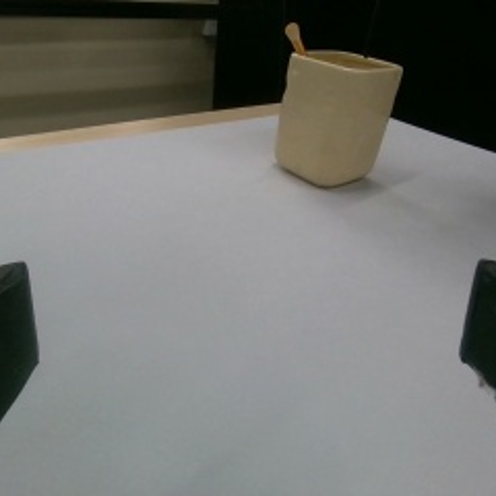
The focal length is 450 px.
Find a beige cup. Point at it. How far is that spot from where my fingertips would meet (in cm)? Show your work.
Where the fingertips would meet: pixel (241, 278), depth: about 11.4 cm
Beige cup: pixel (335, 118), depth: about 39.2 cm
Ahead = object depth - fingertip depth = 39.2 - 11.4 = 27.8 cm
Right of the fingertips: about 10.7 cm
Down from the fingertips: about -12.1 cm
Straight-line distance = sqrt(ahead^2 + right^2 + down^2) = sqrt(27.8^2 + 10.7^2 + (-12.1)^2) = 32.2 cm
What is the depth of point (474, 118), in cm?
89.9
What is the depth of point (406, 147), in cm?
56.3
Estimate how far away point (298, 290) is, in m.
0.291
